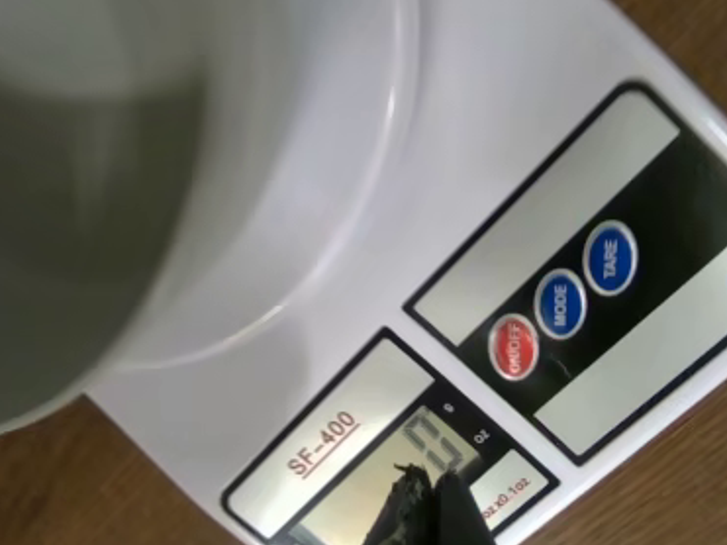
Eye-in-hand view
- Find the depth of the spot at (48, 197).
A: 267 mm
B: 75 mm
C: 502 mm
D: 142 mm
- D: 142 mm
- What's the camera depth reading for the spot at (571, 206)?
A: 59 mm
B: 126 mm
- B: 126 mm
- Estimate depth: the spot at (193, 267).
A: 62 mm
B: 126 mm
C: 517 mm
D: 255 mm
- B: 126 mm
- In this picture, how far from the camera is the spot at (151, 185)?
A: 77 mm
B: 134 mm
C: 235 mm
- B: 134 mm
